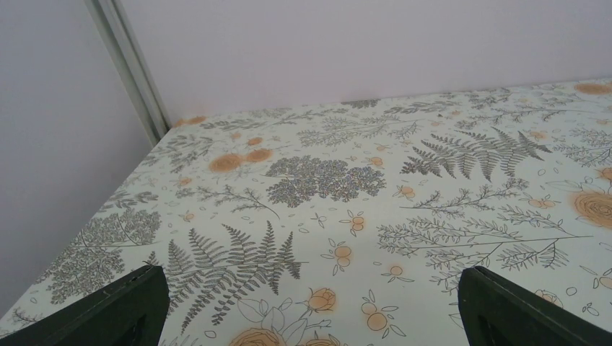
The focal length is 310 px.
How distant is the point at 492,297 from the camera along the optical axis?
0.248ft

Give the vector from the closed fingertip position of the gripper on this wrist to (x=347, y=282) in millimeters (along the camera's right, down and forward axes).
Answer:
(27, 44, 128)

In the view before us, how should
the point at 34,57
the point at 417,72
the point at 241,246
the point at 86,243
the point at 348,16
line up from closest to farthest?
the point at 241,246
the point at 86,243
the point at 34,57
the point at 348,16
the point at 417,72

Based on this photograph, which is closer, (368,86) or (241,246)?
(241,246)

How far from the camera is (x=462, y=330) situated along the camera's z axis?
0.184m

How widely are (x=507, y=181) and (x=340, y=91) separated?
0.267 metres

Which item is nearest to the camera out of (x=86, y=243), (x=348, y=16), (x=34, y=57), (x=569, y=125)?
(x=86, y=243)

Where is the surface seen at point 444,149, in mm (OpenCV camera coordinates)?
(152, -25, 344)

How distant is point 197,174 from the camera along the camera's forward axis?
0.367m

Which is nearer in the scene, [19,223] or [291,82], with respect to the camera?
[19,223]

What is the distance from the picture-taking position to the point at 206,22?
1.403 feet

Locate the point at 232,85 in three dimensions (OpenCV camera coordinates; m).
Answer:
(-0.114, -0.133, 0.479)

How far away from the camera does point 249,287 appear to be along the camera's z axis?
9.00 inches

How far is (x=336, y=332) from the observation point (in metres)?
0.194

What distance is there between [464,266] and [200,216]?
0.760ft

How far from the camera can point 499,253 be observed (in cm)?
22.5

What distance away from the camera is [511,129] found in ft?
1.178

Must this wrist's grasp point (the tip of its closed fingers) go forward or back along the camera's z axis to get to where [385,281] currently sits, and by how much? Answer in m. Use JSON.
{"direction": "forward", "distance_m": 0.124}

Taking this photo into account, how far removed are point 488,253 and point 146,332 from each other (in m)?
0.227

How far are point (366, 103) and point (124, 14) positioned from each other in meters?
0.359

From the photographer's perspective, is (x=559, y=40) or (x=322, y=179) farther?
(x=559, y=40)

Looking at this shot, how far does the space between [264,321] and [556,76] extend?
512 millimetres

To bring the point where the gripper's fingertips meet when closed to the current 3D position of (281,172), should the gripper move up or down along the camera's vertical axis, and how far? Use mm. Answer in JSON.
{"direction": "up", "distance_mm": 34}

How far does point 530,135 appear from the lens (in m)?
0.345

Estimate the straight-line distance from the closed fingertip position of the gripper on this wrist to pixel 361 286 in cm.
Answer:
13.7

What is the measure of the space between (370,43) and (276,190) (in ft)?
0.843

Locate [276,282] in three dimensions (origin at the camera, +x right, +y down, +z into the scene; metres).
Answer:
(-0.022, 0.082, 0.230)
